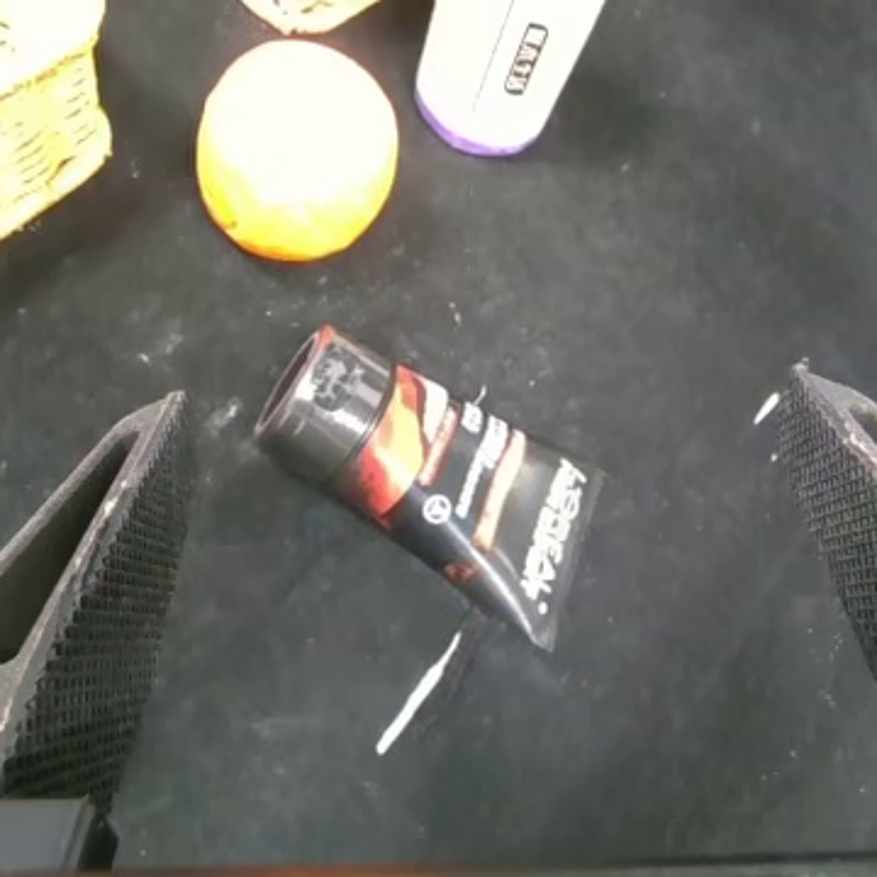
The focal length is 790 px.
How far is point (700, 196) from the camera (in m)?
0.395
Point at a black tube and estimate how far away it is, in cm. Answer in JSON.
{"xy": [473, 495], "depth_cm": 26.9}
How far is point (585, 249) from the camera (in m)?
0.360
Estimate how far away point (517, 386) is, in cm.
32.3
